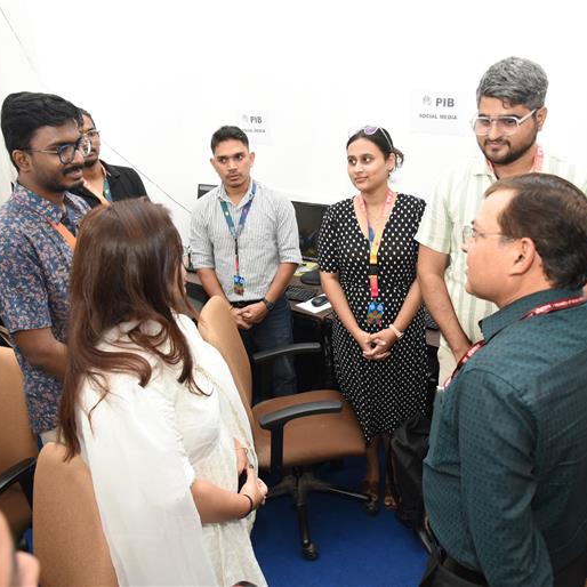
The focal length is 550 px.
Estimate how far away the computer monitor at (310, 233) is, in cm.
344.1
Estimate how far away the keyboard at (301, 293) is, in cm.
310.4
